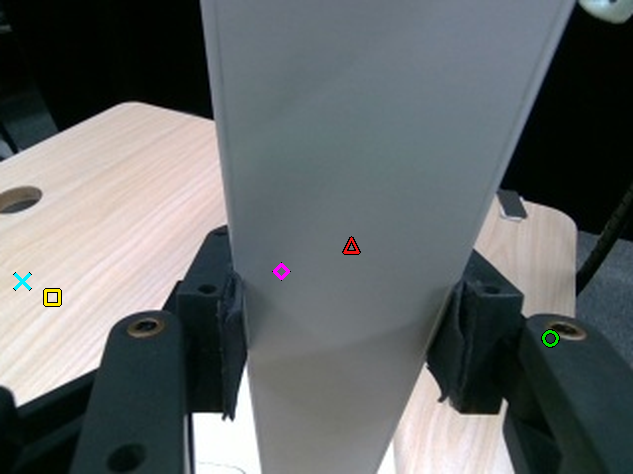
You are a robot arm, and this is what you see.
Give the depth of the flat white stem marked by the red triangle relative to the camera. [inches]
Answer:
3.0
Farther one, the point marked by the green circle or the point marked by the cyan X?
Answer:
point marked by the cyan X
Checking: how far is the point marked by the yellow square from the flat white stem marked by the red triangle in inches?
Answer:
13.0
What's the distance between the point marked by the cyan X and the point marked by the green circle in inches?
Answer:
15.1
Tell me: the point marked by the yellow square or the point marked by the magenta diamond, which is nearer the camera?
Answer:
point marked by the magenta diamond
